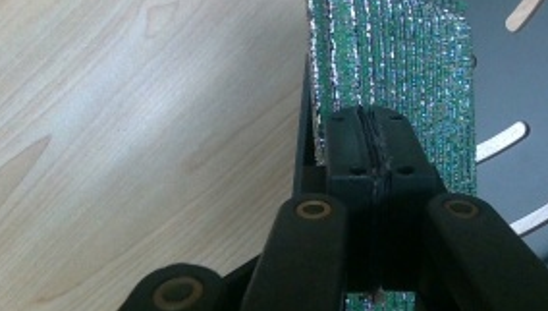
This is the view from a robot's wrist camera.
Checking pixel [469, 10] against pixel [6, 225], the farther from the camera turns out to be pixel [6, 225].
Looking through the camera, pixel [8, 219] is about 20.8 cm away.
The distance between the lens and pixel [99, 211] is 20.4 cm.
